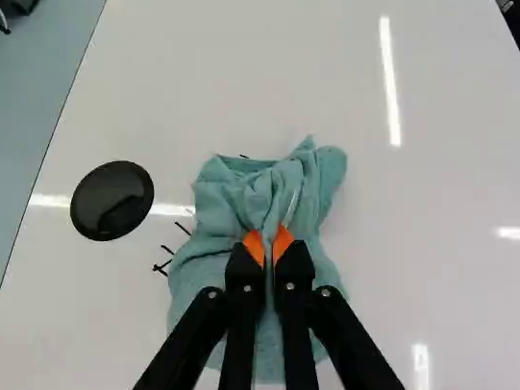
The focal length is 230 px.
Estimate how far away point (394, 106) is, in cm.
27.1
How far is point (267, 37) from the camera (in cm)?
30.8
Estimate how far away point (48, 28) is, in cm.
144.2
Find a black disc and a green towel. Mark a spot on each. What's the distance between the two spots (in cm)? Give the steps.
Black disc: pixel (113, 198), depth: about 24.4 cm
Green towel: pixel (243, 195), depth: about 17.1 cm
Offset in the image plane: about 14.6 cm
Depth offset = 24.4 - 17.1 = 7.3 cm
Straight-line distance = sqrt(offset in the image plane^2 + depth offset^2) = sqrt(14.6^2 + 7.3^2) = 16.3 cm
